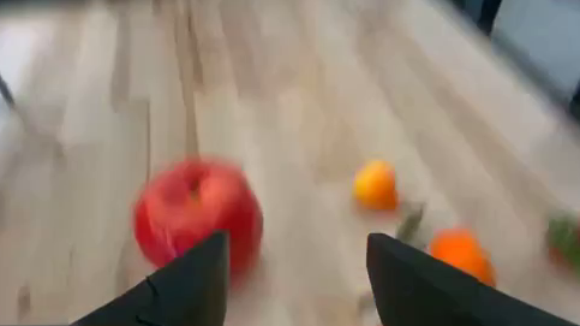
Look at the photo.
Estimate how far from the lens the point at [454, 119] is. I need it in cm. 36.2
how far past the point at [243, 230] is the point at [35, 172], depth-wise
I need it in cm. 10.7
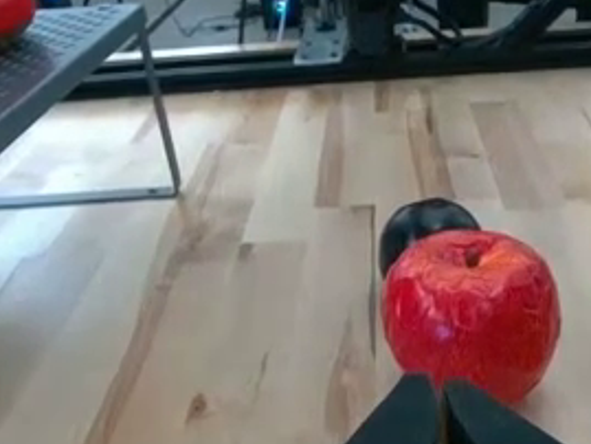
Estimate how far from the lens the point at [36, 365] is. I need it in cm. 41.1
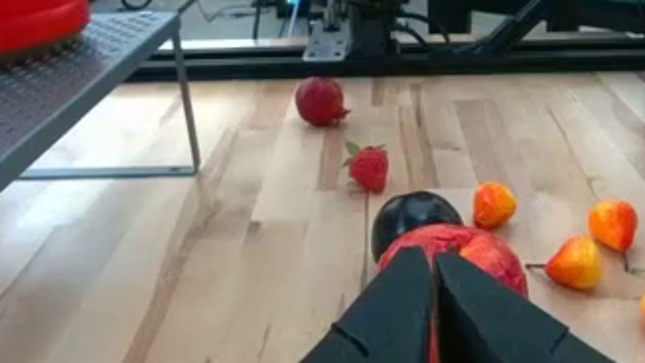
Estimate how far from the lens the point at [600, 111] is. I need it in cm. 65.2
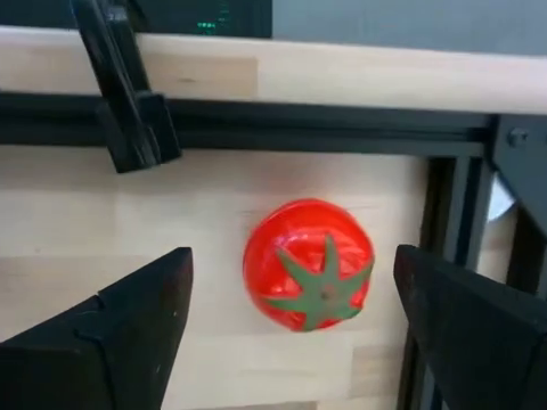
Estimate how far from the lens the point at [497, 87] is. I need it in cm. 18.0
